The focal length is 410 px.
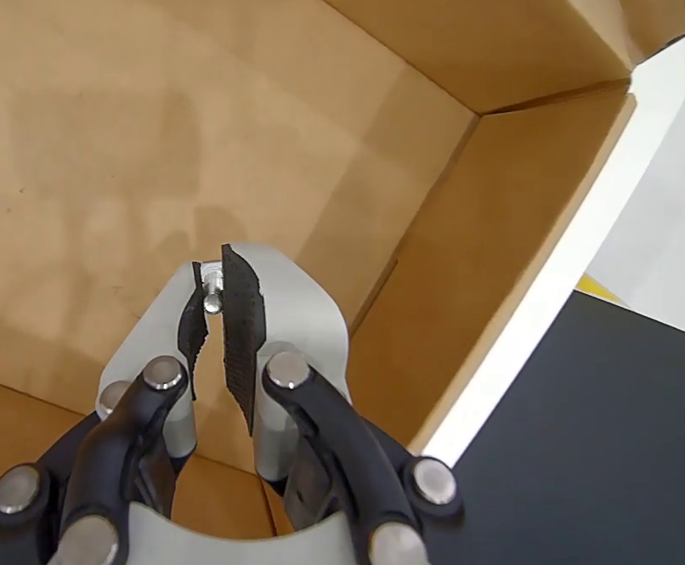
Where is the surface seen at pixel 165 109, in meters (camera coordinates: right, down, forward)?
(-0.069, -0.067, 0.146)

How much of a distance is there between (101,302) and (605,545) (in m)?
0.81

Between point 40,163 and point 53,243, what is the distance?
0.104 feet

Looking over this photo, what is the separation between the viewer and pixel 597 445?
0.76 m

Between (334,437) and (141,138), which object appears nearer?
(334,437)

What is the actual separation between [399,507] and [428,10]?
0.15 m

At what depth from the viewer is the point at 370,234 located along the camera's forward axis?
0.632 feet

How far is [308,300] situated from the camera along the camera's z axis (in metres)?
0.10

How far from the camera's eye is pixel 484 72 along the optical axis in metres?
0.17

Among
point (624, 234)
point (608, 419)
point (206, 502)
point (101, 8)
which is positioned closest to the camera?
point (101, 8)

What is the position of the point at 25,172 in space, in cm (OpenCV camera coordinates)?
(-12.2, -4.2, 13.2)

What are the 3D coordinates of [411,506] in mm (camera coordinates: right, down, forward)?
(11, 38, 72)

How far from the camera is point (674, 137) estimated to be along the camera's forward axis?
1239 mm

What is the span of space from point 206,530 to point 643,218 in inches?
58.35

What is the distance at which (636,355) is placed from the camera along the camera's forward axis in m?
0.78

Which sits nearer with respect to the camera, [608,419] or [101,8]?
[101,8]

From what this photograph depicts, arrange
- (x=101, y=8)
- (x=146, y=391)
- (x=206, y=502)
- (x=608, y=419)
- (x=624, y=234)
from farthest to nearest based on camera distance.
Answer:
(x=624, y=234)
(x=608, y=419)
(x=206, y=502)
(x=101, y=8)
(x=146, y=391)

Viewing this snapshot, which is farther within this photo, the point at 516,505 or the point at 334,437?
the point at 516,505

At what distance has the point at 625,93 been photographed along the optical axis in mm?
143

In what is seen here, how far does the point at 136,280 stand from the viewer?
15.9cm

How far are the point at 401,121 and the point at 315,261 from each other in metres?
0.07

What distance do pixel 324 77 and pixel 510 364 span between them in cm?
18.3

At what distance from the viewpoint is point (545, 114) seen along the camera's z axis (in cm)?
16.5
